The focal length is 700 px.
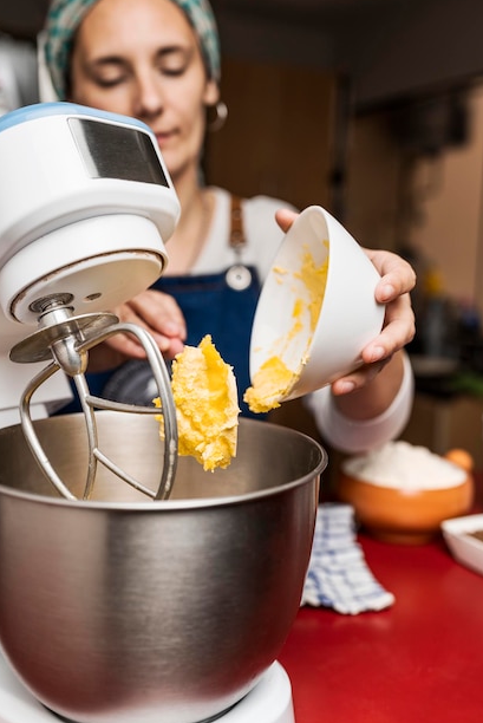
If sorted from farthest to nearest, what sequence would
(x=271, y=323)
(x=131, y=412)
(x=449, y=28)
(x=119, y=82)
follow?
(x=449, y=28) > (x=119, y=82) > (x=271, y=323) > (x=131, y=412)

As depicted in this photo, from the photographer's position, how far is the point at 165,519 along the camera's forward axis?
1.28ft

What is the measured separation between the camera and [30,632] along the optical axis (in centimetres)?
43

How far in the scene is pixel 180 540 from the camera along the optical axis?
0.40 meters

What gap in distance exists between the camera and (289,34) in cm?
364

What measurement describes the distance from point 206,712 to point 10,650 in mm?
135

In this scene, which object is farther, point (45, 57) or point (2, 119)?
point (45, 57)

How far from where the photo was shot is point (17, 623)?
43 cm

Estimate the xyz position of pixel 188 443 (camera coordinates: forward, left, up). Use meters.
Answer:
(0.57, 0.04, -0.07)

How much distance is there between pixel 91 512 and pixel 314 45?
149 inches

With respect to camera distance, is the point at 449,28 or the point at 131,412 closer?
the point at 131,412

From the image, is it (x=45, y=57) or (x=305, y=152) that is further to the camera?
(x=305, y=152)

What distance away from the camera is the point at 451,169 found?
11.3 ft

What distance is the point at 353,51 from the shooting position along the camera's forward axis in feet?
11.7

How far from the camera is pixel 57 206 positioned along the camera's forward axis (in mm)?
436

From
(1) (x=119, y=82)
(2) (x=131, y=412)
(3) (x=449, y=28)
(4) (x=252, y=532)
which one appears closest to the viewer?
(4) (x=252, y=532)

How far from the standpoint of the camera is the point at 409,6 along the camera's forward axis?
3.17 m

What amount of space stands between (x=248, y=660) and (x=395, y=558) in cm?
45

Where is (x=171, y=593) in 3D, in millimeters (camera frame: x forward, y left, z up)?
(405, 41, -135)

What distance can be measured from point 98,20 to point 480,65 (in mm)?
2223

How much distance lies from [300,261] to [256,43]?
128 inches

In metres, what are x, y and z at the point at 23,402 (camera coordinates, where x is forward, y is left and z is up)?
(0.52, 0.16, -0.03)

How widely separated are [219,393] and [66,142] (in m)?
0.23
